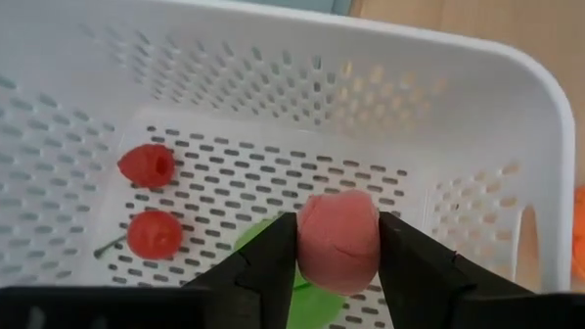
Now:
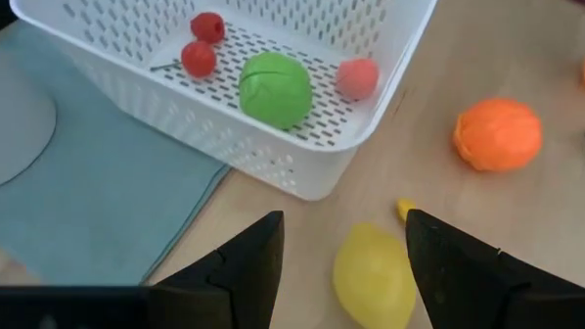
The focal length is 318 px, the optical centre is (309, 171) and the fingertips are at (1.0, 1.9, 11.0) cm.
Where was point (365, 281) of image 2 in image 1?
out of view
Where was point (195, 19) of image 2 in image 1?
[123, 158]
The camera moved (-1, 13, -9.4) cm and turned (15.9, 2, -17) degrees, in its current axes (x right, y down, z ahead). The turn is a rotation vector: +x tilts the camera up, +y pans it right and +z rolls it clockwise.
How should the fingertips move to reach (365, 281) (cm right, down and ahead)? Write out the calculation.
Match in image 1: out of view, so can't triangulate
Depth by eye ≈ 15.2 cm
Right of the camera = (x - centre x) * depth / focal length = (365 - 309) * 15.2 / 318 = 2.7 cm
Down from the camera = (y - centre y) * depth / focal length = (281 - 171) * 15.2 / 318 = 5.3 cm
From the fingertips = (right, down, depth) - fingertips = (2.7, 5.3, 15.2) - (1.0, 1.9, 11.0) = (1.7, 3.4, 4.2) cm
Would closing now pinch that exact spot? no
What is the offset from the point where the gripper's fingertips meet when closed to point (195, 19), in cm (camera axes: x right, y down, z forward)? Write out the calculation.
Match in image 1: (123, 158)
Lens distortion: small
With the camera's turn undone = (123, 158) rotated by (-15.9, -2, 17) degrees = (106, 189)
Parallax in y = 189 - 19 = 170 px
Pixels from centre = 189 - 171 = 18 px
Depth = (focal length * move down - pixels from centre * move ahead) / parallax = (318 * 13 - 18 * (-9.4)) / 170 = (4134 - (-169.2)) / 170 = 4303.2 / 170 = 25.3 cm
Right of the camera ≈ -9.2 cm
Down from the camera ≈ -12.3 cm
From the fingertips = (right, down, depth) - fingertips = (-9.2, -12.3, 25.3) - (1.0, 1.9, 11.0) = (-10.2, -14.2, 14.3) cm
Would closing now pinch that exact spot? no
